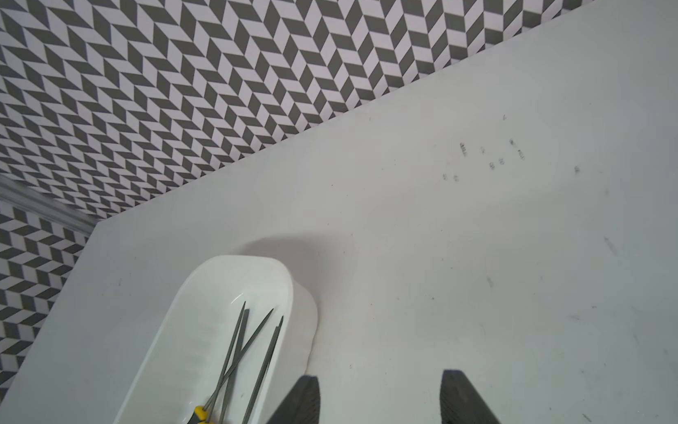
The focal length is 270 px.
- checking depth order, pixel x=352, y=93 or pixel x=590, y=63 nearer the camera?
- pixel x=590, y=63
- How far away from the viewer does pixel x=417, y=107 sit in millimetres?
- 389 mm
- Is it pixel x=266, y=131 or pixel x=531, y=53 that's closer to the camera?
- pixel x=531, y=53
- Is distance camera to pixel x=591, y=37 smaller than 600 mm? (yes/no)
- yes
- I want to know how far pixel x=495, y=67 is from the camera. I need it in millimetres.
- 363 mm
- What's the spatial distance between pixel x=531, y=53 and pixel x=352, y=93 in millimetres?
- 252 mm
